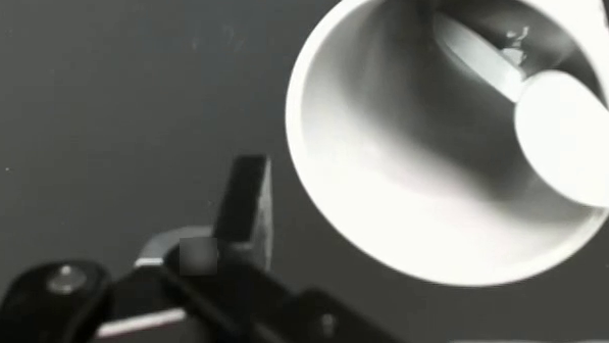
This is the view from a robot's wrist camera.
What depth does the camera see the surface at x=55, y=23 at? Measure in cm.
37.4
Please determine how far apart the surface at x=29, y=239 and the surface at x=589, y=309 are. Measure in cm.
31.1
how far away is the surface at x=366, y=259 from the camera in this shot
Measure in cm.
37.2
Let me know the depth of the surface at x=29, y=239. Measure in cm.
45.2
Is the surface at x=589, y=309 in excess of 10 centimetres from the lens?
Yep
